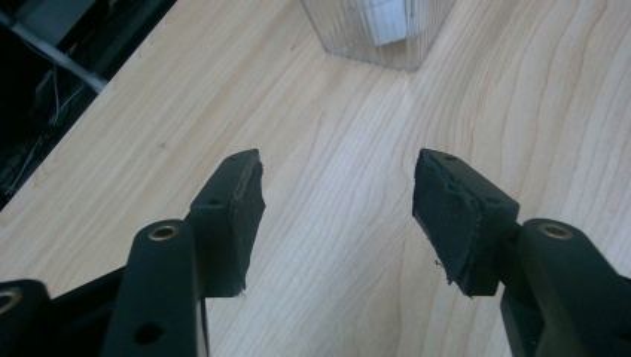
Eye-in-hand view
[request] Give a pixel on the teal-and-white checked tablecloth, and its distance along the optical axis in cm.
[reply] I can't spot any teal-and-white checked tablecloth.
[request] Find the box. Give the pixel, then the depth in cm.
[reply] (380, 34), 20.6 centimetres
